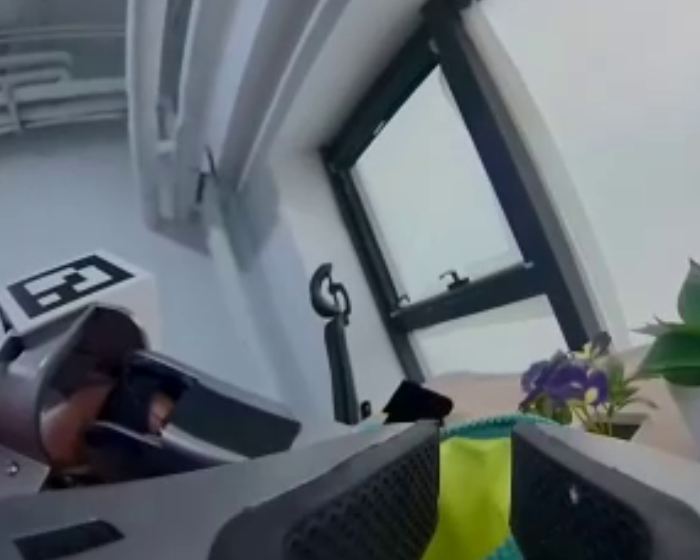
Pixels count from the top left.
In this image, the depth of the spot at pixel (600, 404) is roughly 9 inches.
In this image, the depth of the spot at pixel (200, 65) is roughly 48 inches.
In this image, the depth of the spot at pixel (249, 315) is roughly 81 inches.
